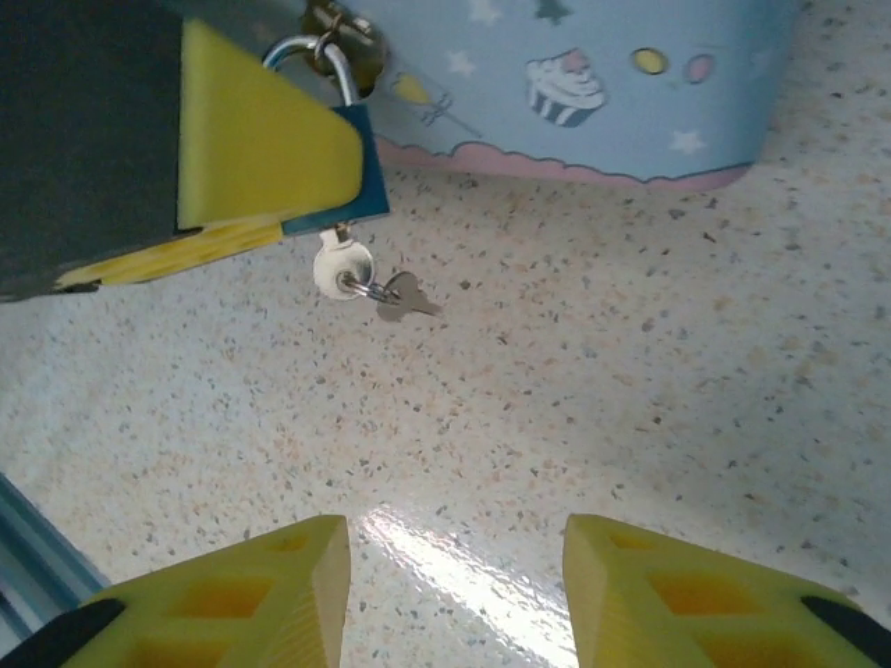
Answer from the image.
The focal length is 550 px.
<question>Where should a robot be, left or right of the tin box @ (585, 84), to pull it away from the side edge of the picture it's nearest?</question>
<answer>left</answer>
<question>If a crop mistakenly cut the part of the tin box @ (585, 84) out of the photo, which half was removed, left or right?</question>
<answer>right</answer>
